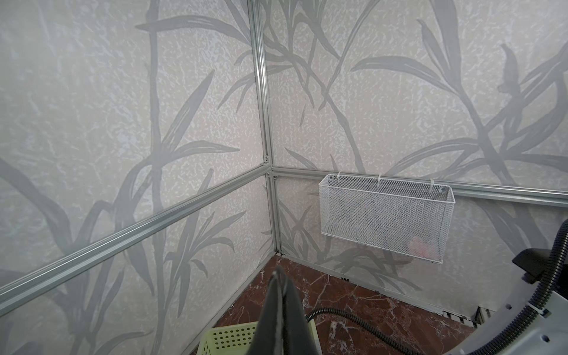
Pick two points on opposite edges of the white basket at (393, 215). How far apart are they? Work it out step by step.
True span ≈ 20.2 cm
Opposite edges: (375, 246), (390, 178)
Span in pixels = √((390 − 375)² + (246 − 178)²) = 70 px
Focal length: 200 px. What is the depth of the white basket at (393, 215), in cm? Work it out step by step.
Distance from the camera = focal length × true span ÷ span in pixels = 200 × 20.2 ÷ 70 = 57.7 cm
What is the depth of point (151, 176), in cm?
47.6
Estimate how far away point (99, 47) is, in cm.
37.3
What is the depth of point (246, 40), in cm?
69.1
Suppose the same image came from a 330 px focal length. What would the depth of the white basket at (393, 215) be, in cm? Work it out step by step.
Distance from the camera = focal length × true span ÷ span in pixels = 330 × 20.2 ÷ 70 = 95.2 cm
